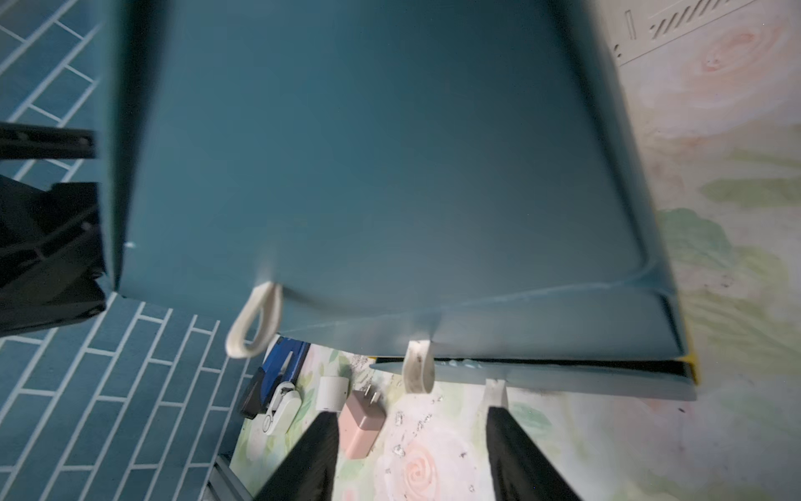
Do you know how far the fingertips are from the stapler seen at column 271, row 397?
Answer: 41.8 centimeters.
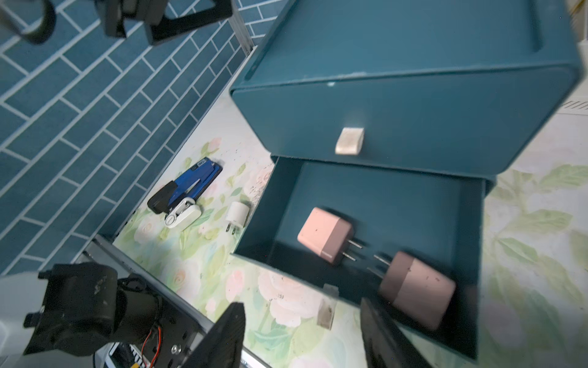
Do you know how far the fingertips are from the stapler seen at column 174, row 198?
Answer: 41.4 centimeters.
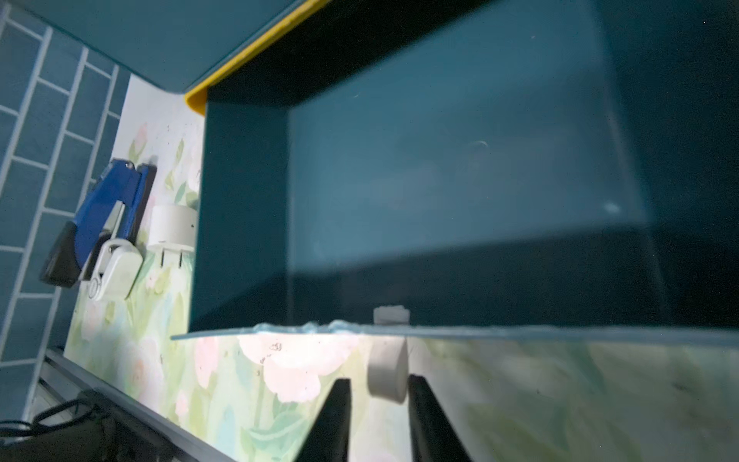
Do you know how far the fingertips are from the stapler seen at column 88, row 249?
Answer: 37.7 centimeters.
